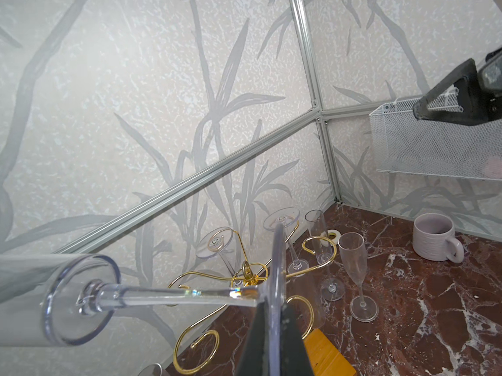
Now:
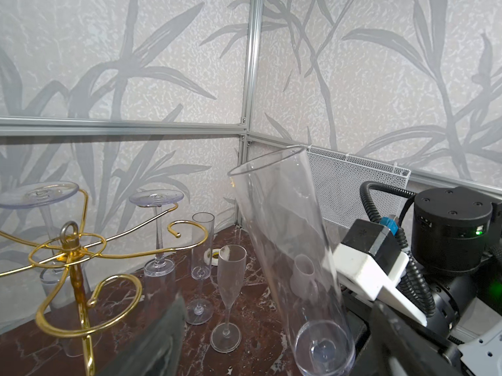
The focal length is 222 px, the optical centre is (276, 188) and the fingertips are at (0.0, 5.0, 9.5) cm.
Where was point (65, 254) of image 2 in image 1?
[248, 282]
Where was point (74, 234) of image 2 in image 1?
[248, 268]
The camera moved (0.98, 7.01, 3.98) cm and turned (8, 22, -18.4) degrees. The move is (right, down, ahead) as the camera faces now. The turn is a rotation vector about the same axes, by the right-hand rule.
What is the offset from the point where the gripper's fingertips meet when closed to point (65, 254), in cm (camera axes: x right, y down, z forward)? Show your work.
Match in image 1: (248, 282)
Lens distortion: small, but non-square pixels can throw off triangulation
Depth: about 21.6 cm
Right of the camera: about -20.6 cm
Down from the camera: about 6.0 cm
From the fingertips = (right, down, depth) - fingertips = (-20.6, 6.0, 21.6) - (0.0, 5.0, 9.5) = (-20.6, 1.0, 12.1) cm
Is that point where the fingertips would close? no
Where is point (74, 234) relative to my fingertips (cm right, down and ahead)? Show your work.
Match in image 1: (248, 268)
Lens distortion: small, but non-square pixels can throw off triangulation
Depth: about 22.3 cm
Right of the camera: about -20.3 cm
Down from the camera: about 4.3 cm
From the fingertips = (right, down, depth) - fingertips = (-20.3, 4.3, 22.3) - (0.0, 5.0, 9.5) = (-20.3, -0.7, 12.8) cm
Is that point where the fingertips would close? no
